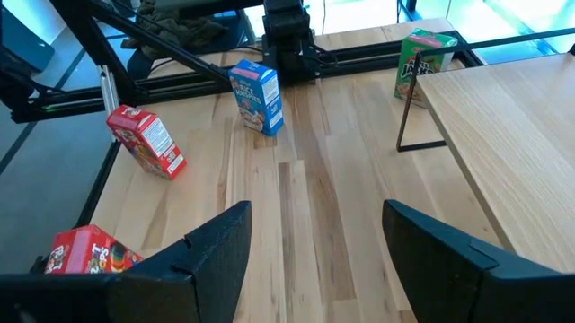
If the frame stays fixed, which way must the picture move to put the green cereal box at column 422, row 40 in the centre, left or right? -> Left
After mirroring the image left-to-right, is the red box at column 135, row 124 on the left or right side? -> Right
